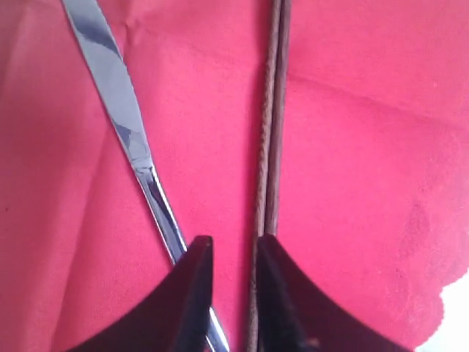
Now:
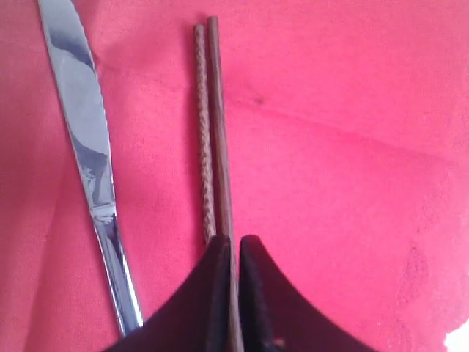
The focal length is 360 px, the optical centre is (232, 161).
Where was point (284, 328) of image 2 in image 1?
on the gripper
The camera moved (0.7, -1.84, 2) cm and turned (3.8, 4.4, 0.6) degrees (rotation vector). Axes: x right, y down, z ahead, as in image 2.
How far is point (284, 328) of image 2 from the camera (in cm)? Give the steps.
Same point in image 1: it moves with the camera, so can't triangulate
Depth by eye ≈ 6.8 cm
